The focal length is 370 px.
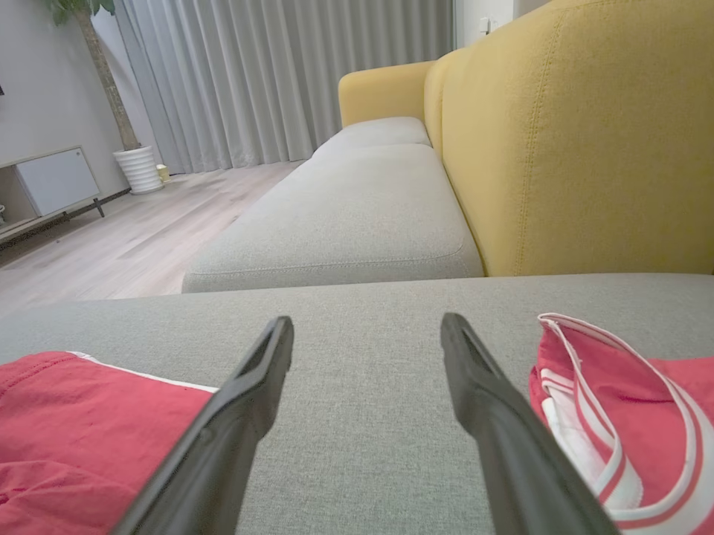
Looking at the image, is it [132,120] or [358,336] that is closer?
[358,336]

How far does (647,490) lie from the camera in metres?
0.160

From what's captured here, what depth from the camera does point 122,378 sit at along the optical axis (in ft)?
0.856

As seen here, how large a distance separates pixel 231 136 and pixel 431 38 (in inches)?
82.74

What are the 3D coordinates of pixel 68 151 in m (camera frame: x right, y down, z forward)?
(-1.887, -0.760, 2.430)

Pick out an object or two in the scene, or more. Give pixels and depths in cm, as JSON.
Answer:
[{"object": "low white-and-teal cabinet", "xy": [56, 181], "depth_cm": 234.1}]

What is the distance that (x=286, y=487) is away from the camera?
21.7 centimetres

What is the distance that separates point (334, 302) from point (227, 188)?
9.574 feet

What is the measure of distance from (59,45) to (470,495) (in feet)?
12.804

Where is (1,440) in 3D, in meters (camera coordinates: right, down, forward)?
(-0.211, 0.102, 0.203)

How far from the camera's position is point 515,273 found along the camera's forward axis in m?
0.565

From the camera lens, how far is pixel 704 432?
18.3cm

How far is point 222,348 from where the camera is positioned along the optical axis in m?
0.359

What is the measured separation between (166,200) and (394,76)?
1.943 m

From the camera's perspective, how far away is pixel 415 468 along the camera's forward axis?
217mm

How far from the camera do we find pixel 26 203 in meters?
2.198

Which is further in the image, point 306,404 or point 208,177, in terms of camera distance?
point 208,177
